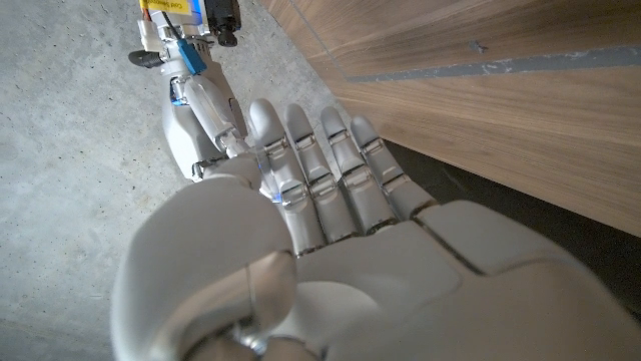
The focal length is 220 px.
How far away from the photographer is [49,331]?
33.49 inches

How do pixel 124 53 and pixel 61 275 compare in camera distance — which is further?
pixel 61 275

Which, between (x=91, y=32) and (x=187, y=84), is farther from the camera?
(x=91, y=32)

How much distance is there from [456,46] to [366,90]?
335 millimetres

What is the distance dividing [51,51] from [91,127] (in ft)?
0.614

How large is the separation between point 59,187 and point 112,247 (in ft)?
0.799

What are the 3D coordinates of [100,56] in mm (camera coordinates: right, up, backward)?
(-608, 337, -631)

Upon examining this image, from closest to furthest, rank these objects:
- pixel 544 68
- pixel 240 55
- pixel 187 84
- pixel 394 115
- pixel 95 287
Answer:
1. pixel 187 84
2. pixel 544 68
3. pixel 394 115
4. pixel 240 55
5. pixel 95 287

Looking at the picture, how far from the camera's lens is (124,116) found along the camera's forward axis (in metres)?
0.699

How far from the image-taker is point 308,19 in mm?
545

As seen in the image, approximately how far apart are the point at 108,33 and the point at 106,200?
47.7 cm

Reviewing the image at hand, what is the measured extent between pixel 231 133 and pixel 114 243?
3.098 feet

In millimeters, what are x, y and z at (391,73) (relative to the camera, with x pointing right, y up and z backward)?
(151, 207, -446)

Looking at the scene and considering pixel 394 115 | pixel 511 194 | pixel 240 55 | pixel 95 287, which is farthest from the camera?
pixel 95 287

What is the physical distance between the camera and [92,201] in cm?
75.0

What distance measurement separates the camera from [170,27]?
0.203m

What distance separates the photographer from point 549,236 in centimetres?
35.3

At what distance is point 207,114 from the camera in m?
0.191

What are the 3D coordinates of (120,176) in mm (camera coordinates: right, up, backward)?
(-658, 29, -753)

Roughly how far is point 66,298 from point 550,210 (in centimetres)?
143.4

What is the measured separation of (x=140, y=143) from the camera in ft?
2.425

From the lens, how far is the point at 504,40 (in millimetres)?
231

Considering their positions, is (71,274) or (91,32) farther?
(71,274)
